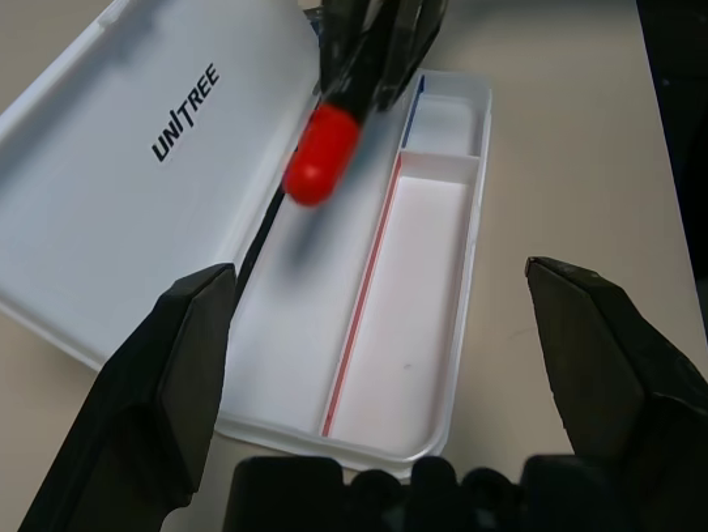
Q: Depth estimate for the surface at (357,314), please. (Unit: cm) Tell me briefly.
A: Depth: 19.5 centimeters.
Q: Depth estimate for the surface at (628,357), please. (Unit: cm) Tell me briefly.
A: Depth: 8.2 centimeters.
Q: Depth estimate for the surface at (515,63), please. (Unit: cm) Tell me briefly.
A: Depth: 29.9 centimeters.
